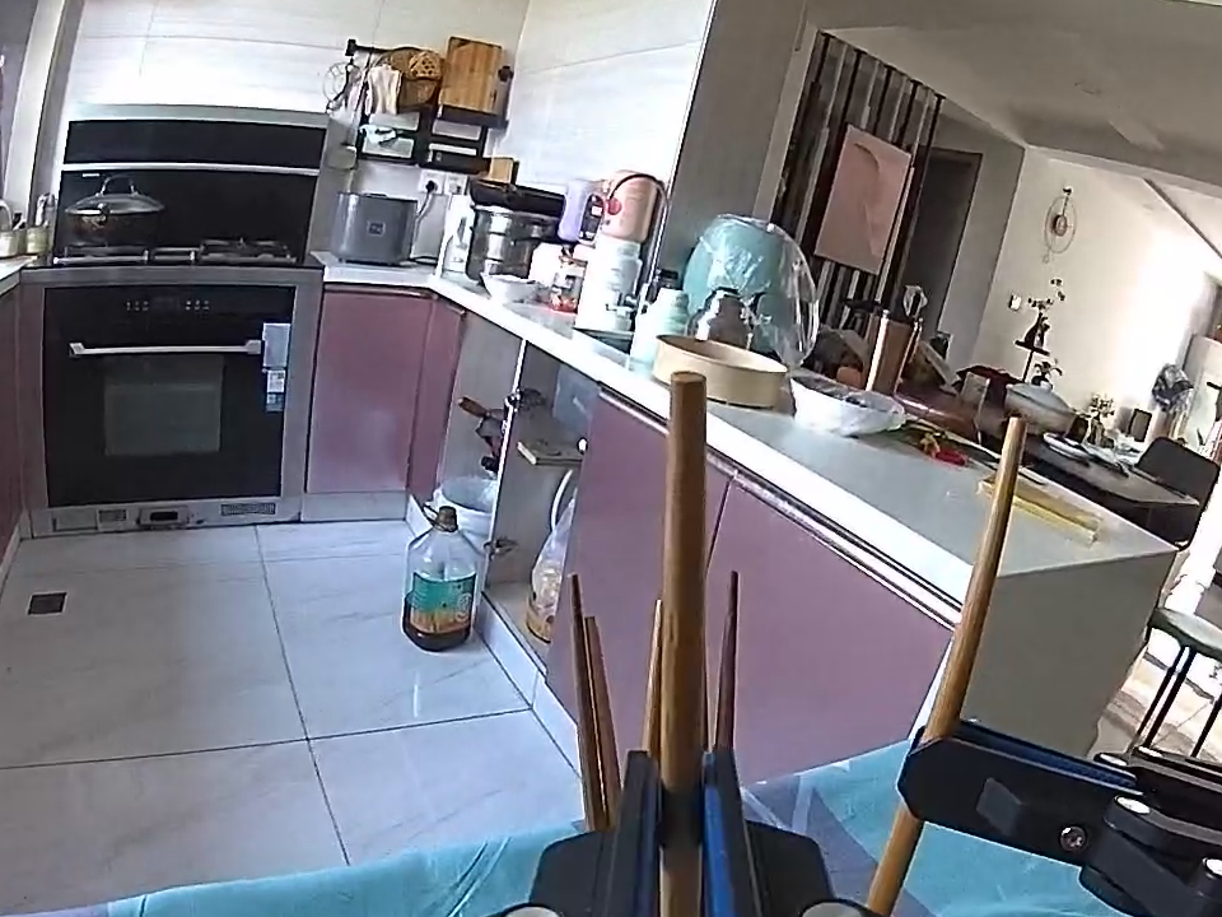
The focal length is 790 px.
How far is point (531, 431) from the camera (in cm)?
174.7
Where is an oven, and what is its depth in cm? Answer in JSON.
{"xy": [169, 386], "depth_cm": 180.5}
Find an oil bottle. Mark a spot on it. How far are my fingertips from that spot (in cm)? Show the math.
Where the fingertips would meet: at (671, 777), depth ≈ 13.1 cm
Oil bottle: at (438, 586), depth ≈ 176.2 cm
Forward = object depth − fingertip depth = 176.2 − 13.1 = 163.1 cm
Right of the fingertips ≈ -54.1 cm
Down from the fingertips ≈ -0.3 cm
Distance = √(forward² + right² + down²) = √(163.1² + (-54.1)² + (-0.3)²) = 171.8 cm
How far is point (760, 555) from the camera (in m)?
1.028
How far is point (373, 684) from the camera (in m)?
1.646
